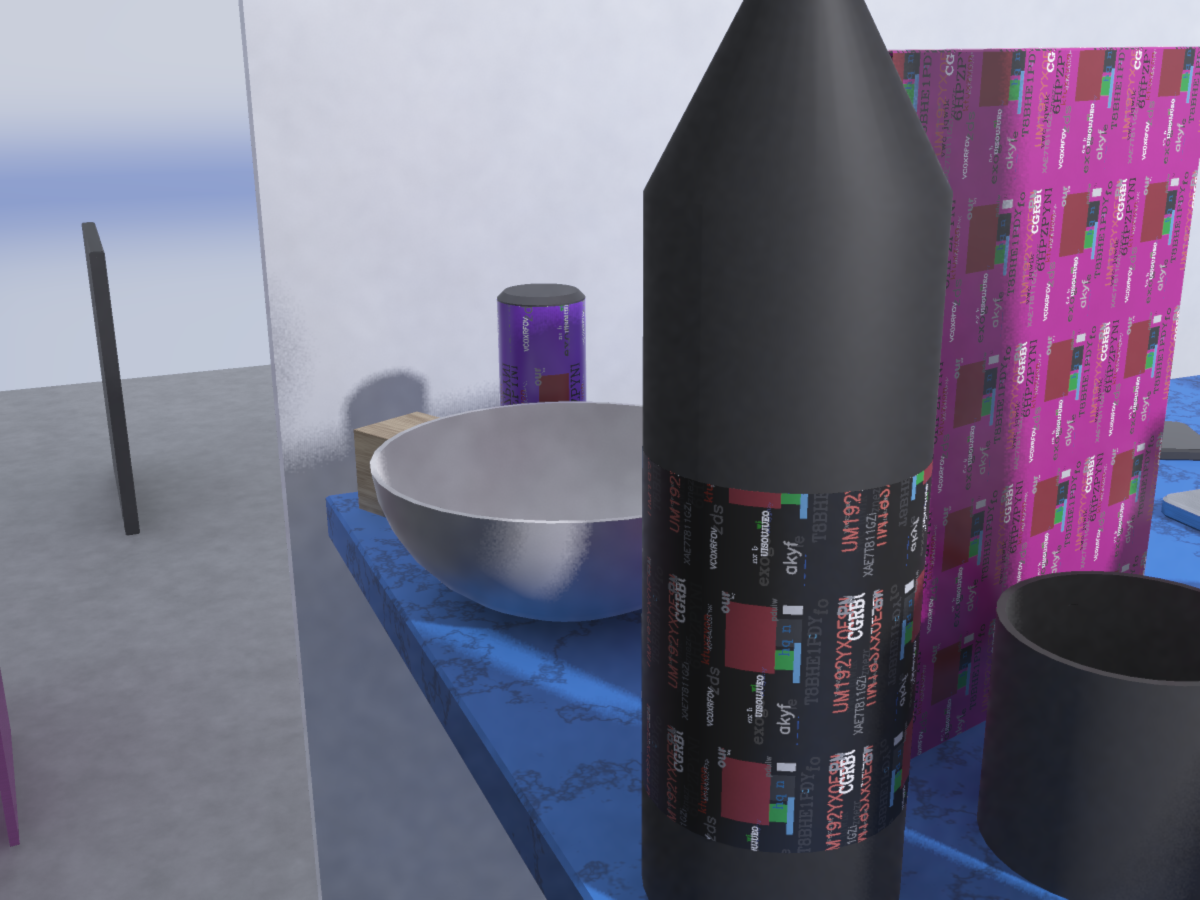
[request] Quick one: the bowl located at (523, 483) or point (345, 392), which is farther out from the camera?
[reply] point (345, 392)
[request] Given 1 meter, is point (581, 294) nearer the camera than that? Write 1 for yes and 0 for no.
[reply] 1
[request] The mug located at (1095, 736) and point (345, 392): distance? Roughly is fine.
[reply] 0.62 meters
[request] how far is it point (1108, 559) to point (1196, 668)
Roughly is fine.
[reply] 0.11 meters
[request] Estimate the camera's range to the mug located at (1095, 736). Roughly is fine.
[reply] 0.40 meters
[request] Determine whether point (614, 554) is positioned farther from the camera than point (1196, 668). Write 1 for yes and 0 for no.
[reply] 1
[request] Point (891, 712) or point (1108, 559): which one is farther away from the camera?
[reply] point (1108, 559)
